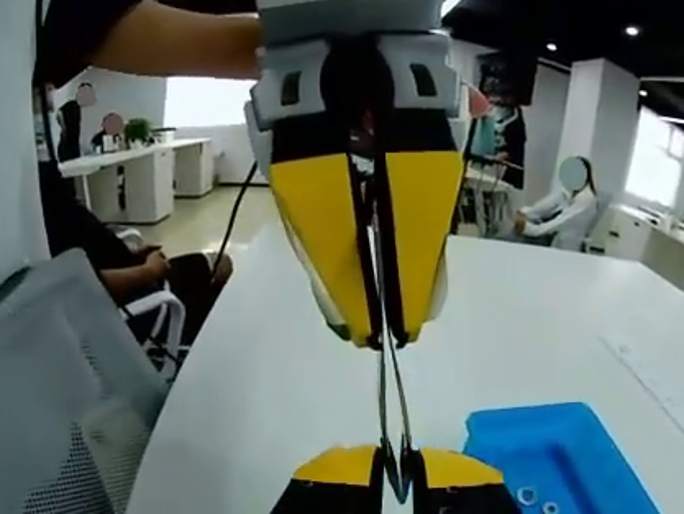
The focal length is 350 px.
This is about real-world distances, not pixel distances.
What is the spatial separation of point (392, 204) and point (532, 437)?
0.270m

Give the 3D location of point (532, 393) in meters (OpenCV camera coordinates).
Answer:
(0.202, 0.146, 0.312)

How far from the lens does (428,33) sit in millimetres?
126

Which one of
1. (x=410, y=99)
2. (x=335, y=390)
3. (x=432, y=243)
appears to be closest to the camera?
(x=432, y=243)

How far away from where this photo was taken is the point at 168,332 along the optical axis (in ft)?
2.477

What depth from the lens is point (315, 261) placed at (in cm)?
7.8

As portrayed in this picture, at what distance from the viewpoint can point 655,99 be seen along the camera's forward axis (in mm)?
3059

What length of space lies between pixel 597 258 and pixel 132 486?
1.127m

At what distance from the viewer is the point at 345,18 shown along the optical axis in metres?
0.122

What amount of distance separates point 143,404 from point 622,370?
57.6cm

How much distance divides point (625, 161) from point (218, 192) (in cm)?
524.4

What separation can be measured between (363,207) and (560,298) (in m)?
0.608

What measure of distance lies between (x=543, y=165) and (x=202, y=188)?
4463 millimetres

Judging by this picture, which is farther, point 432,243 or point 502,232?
point 502,232

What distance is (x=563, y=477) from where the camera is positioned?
20.4 cm

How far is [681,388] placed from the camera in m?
0.289

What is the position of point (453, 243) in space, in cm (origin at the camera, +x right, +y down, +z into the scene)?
(25.5, -3.3, 77.2)

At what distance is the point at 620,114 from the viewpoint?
2960 mm

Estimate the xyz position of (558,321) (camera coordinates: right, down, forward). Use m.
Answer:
(0.340, 0.097, 0.465)

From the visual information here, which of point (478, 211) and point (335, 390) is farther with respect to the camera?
point (478, 211)

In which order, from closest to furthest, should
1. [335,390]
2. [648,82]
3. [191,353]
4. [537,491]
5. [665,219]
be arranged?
1. [537,491]
2. [335,390]
3. [191,353]
4. [665,219]
5. [648,82]

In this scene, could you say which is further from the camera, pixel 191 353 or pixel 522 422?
pixel 191 353

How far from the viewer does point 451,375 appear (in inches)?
13.51
